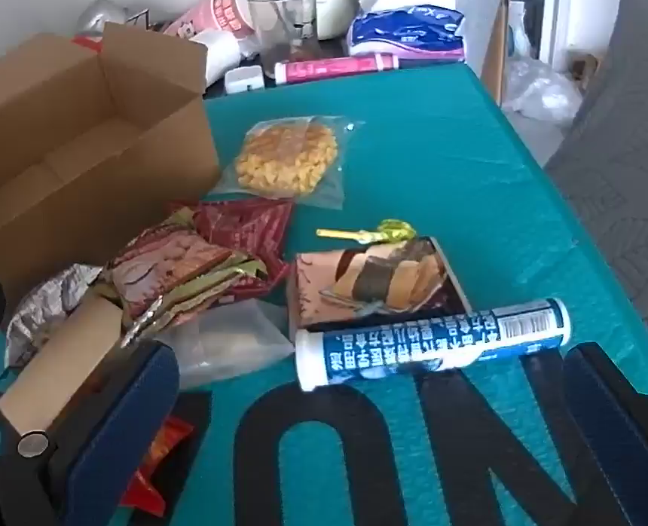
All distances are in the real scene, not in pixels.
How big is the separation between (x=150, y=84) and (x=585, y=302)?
40.8cm

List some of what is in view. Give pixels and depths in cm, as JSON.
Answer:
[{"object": "yellow snacks", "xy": [289, 154], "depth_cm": 36.8}, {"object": "cardboard box", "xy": [71, 163], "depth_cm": 44.8}, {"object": "blue tube", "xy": [432, 342], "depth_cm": 22.9}, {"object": "pictured snack box", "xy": [380, 279], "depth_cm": 27.3}]

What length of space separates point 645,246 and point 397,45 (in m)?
0.37

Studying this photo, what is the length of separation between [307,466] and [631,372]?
185 mm

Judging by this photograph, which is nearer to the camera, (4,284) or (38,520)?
(38,520)

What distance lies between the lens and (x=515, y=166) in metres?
0.36

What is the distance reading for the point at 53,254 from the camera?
29.6 cm

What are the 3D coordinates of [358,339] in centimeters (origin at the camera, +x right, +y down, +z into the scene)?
(1.7, 3.9, 23.5)

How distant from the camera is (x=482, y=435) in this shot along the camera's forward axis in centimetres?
21.7

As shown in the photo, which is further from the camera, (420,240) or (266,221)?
(266,221)

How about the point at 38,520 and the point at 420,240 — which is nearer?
the point at 38,520

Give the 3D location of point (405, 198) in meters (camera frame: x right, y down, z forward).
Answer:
(0.063, -0.049, 0.351)

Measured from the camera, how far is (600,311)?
0.820 ft

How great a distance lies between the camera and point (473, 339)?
227 mm

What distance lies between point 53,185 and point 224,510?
37.6cm

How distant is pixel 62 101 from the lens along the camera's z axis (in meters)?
0.45

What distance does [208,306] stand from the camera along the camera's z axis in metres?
0.25

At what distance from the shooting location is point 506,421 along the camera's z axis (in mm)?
219
